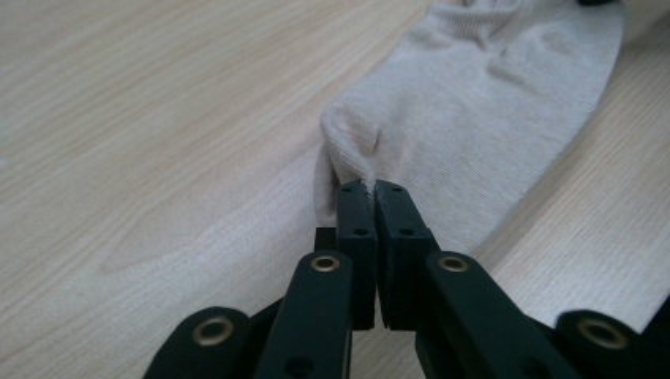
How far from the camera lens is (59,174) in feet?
0.481

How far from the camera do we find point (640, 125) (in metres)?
0.154

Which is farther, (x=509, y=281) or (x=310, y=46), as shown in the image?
(x=310, y=46)

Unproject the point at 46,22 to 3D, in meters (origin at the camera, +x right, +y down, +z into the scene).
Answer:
(-0.158, -0.092, 0.187)

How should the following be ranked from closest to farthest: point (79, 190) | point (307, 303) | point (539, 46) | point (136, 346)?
1. point (307, 303)
2. point (136, 346)
3. point (79, 190)
4. point (539, 46)

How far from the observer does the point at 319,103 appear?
0.160 m

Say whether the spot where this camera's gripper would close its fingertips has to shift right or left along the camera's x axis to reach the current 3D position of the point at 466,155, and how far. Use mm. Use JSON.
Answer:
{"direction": "right", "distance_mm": 40}

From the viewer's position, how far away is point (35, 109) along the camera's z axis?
16.2 centimetres

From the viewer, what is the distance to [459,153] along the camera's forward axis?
129 millimetres

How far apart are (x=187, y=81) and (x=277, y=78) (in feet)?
0.145

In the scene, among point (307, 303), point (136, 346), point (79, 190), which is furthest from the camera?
point (79, 190)

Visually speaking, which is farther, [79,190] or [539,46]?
[539,46]

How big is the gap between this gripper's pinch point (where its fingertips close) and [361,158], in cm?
2.2

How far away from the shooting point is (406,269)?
0.077 m

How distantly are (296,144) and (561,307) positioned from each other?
0.395 ft

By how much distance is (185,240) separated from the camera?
134 mm

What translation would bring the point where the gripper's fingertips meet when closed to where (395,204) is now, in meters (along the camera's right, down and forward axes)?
(0.007, -0.004, -0.022)

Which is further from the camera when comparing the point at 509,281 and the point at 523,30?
the point at 523,30

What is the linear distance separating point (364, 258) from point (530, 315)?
0.270 ft

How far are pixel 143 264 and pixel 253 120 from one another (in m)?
0.075

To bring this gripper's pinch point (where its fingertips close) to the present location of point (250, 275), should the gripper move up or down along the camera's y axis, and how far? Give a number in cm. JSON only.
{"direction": "down", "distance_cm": 2.4}

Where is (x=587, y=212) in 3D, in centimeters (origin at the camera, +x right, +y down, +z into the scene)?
(10.1, 0.9, 13.7)

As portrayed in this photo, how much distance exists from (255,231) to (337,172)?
4.0 cm

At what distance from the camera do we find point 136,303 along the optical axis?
0.406ft

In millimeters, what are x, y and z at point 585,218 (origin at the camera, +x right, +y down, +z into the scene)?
(100, 11, 136)

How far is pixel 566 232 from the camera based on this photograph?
5.24 inches

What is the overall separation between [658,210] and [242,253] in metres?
0.166
